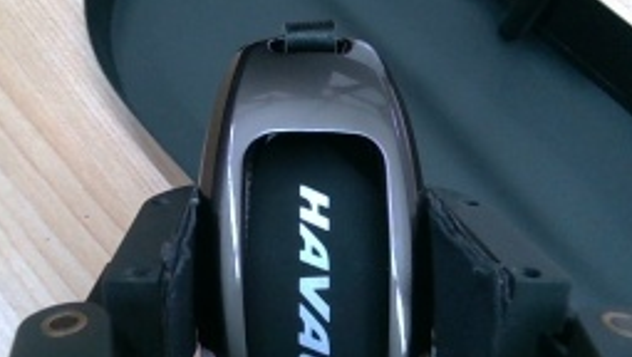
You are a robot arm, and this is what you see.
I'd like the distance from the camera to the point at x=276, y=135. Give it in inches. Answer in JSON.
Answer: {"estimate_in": 3.4}
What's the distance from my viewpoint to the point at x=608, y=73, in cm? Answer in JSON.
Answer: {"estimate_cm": 22.8}
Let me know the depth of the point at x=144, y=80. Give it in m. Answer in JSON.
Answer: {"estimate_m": 0.228}
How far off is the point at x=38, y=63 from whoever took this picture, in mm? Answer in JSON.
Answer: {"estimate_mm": 228}
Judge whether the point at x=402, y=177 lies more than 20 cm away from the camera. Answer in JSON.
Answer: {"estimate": false}
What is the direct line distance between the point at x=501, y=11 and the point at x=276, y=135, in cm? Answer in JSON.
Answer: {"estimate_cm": 18.8}
